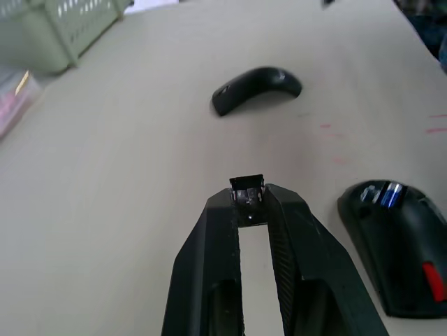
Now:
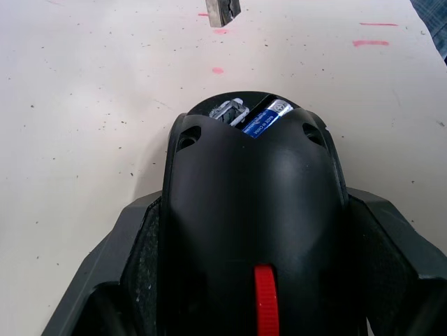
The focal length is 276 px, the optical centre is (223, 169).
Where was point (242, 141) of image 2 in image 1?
[385, 207]
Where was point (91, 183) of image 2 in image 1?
hidden
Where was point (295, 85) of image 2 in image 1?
[394, 166]
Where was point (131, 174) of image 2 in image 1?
hidden
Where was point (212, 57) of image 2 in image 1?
[337, 152]
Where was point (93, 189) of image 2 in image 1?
hidden
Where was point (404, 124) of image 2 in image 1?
out of view
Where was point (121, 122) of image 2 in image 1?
hidden
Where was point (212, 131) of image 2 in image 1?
[367, 203]
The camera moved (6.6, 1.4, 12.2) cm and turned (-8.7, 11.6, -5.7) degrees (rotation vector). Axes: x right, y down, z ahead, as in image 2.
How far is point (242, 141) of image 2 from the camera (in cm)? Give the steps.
Match in image 1: (385, 207)
Lens distortion: small
Without the rotation = (385, 207) rotated by (8.7, -11.6, 5.7) degrees = (314, 175)
Shift in x = 314 - 242 = 72 px
Pixels from centre = 314 - 223 = 91 px
Depth = (focal length × move right - pixels from centre × move ahead) / shift = (276 × 6.6 - 91 × 12.2) / 72 = (1821.6 - 1110.2) / 72 = 711.4 / 72 = 9.9 cm
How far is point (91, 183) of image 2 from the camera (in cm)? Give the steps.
Match in image 1: hidden, so can't triangulate
Estimated depth ≈ 11.3 cm
